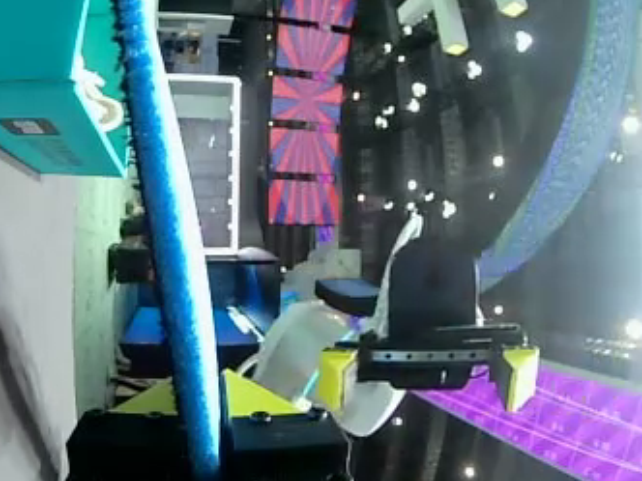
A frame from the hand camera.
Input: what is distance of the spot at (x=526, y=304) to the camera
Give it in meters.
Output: Looks like 4.518 meters.
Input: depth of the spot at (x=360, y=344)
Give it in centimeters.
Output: The camera is 28.4 centimeters from the spot at (x=360, y=344).
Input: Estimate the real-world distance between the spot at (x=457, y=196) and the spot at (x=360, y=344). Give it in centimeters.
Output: It comes to 543.4 centimeters.
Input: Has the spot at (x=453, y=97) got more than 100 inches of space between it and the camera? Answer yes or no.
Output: Yes
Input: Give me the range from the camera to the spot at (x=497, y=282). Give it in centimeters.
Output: Somewhere near 494.1 centimeters.
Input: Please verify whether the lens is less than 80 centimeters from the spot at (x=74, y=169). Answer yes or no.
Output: Yes
